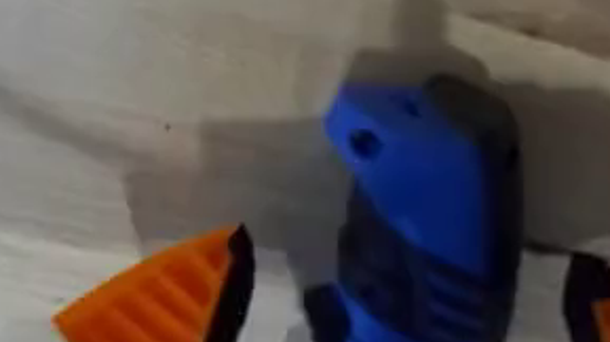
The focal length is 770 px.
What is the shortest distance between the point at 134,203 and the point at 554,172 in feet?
0.37

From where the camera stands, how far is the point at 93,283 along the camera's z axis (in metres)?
0.23

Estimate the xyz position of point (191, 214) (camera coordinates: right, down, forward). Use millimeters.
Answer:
(-30, 12, 213)

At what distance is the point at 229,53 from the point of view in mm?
189

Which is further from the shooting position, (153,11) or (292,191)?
(292,191)

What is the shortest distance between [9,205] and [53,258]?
1.9 centimetres

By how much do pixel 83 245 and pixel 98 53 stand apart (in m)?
0.06

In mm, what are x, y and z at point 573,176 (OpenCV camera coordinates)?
(72, 1, 201)

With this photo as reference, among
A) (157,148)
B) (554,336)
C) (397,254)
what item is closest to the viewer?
(397,254)

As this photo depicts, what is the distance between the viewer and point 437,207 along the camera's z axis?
17.7cm

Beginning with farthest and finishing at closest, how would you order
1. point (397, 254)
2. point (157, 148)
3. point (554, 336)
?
point (554, 336) → point (157, 148) → point (397, 254)

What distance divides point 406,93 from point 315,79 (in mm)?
23

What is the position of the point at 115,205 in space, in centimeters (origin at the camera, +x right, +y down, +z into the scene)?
(-5.0, 1.0, 21.3)

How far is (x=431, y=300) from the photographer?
18.3cm

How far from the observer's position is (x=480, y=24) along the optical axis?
181 mm

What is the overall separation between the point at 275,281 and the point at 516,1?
0.10 m

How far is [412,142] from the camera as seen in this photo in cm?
17.5

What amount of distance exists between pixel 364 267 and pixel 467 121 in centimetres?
4.3

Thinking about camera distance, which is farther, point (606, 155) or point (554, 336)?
point (554, 336)

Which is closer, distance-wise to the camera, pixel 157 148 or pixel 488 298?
pixel 488 298

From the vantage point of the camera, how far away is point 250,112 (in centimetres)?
19.6

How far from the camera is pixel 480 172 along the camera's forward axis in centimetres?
17.5

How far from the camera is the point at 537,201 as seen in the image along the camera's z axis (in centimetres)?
20.6
